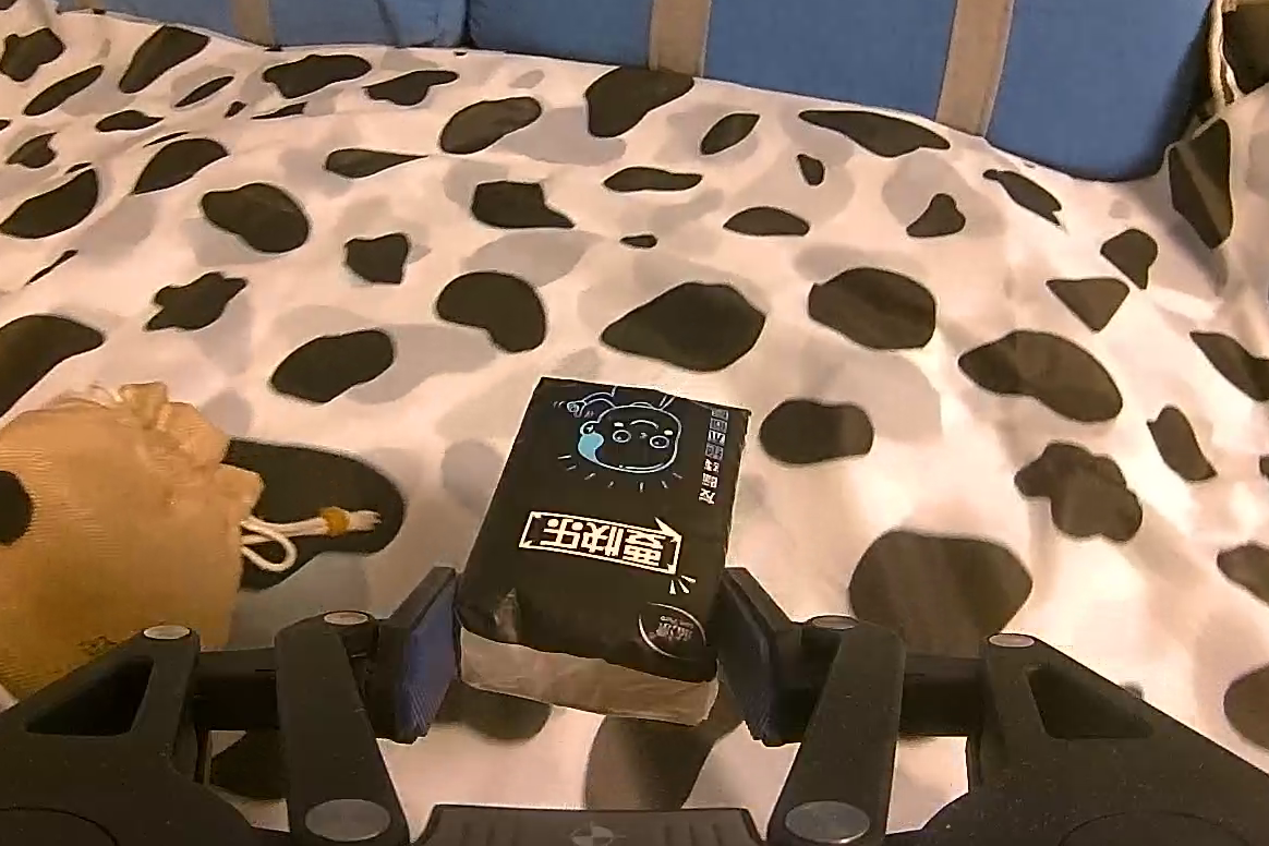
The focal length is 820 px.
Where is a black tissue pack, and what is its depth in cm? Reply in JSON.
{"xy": [587, 590], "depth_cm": 12.7}
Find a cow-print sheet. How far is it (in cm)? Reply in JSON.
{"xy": [1168, 423], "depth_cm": 35.3}
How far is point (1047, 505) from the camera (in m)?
0.304
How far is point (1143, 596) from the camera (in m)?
0.269
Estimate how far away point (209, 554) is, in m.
0.232
